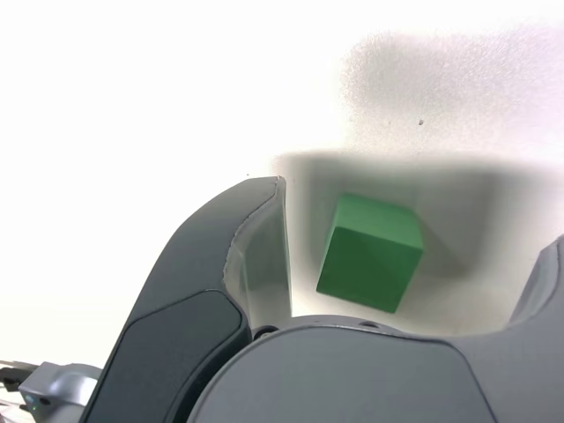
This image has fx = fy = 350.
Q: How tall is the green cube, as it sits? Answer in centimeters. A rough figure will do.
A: Roughly 4 cm.
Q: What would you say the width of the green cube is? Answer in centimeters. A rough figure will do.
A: Roughly 4 cm.
